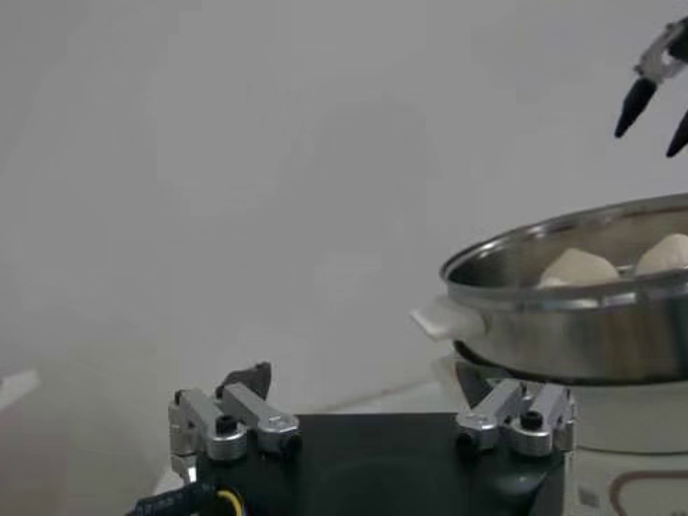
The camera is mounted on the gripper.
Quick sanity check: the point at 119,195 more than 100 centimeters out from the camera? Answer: No.
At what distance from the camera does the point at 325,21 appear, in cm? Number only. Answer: 65.9
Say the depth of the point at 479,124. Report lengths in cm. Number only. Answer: 69.1
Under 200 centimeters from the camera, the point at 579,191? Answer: Yes.
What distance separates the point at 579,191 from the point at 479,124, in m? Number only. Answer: 0.187
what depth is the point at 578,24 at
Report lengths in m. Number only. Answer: 0.680
